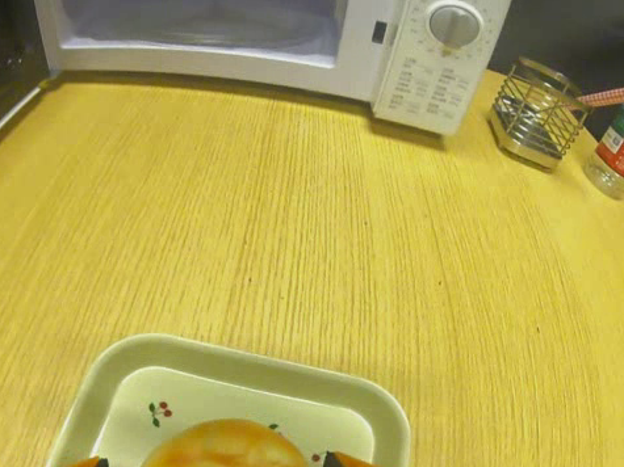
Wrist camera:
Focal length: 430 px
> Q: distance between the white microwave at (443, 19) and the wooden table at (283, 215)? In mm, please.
Roughly 206 mm.
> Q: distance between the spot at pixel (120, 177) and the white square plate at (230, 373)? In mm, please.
Roughly 176 mm.
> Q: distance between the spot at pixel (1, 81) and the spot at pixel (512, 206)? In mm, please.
Roughly 448 mm.
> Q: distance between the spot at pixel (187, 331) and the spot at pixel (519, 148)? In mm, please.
Roughly 364 mm.
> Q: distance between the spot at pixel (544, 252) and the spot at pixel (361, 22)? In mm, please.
Roughly 246 mm.
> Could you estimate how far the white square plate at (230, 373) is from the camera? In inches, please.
Roughly 7.4 in.
